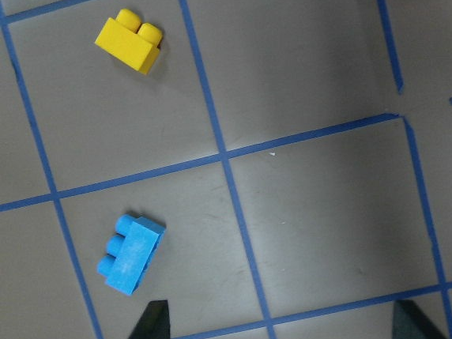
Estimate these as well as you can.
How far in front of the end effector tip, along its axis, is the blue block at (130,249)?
It's 30.3 centimetres.
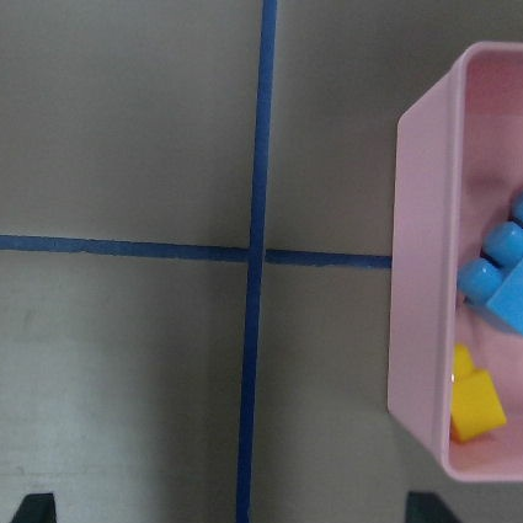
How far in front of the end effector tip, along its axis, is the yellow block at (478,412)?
It's 23.4 centimetres.
